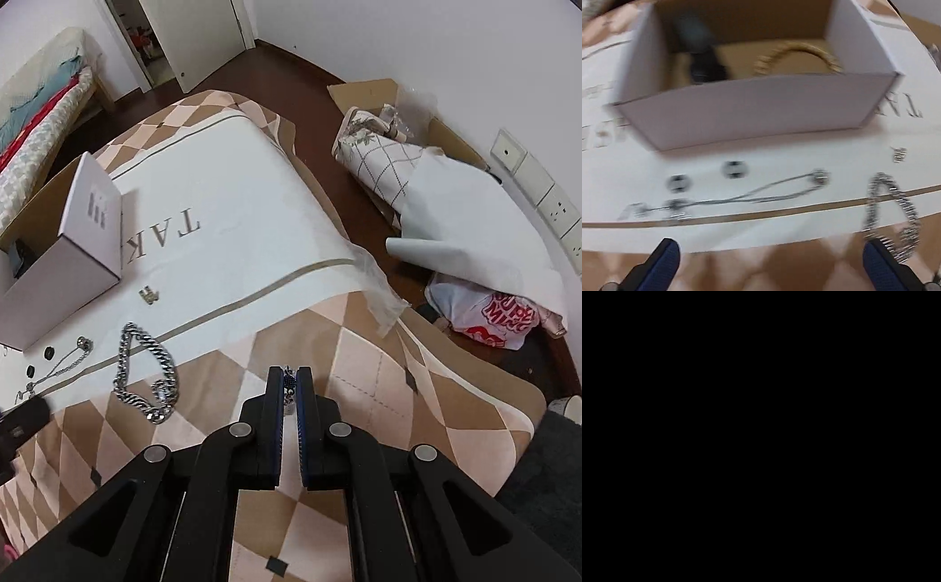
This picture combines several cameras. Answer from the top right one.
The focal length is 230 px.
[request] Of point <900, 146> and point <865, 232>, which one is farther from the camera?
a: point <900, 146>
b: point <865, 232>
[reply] a
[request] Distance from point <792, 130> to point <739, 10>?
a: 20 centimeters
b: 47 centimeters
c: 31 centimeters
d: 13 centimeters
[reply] d
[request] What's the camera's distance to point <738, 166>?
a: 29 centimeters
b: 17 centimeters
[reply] b
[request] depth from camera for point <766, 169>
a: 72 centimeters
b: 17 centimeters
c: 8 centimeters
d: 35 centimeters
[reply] b
